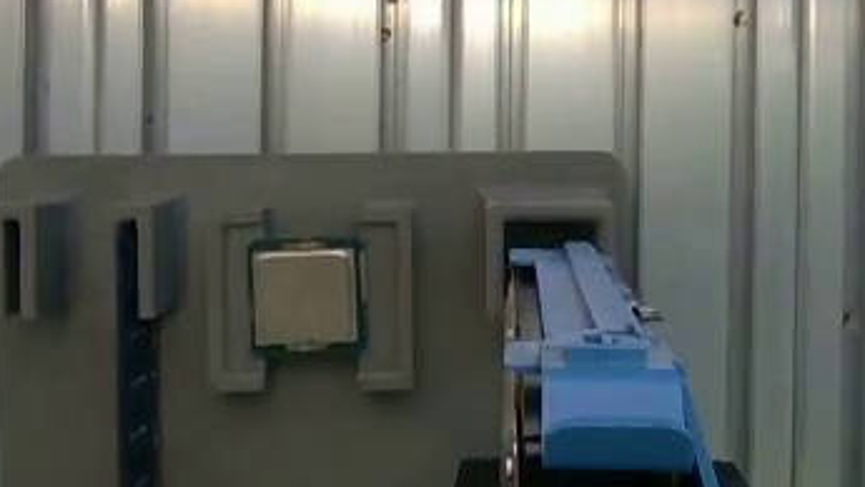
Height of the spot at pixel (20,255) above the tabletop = 2.4 cm
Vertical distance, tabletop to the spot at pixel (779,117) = 0.0 cm
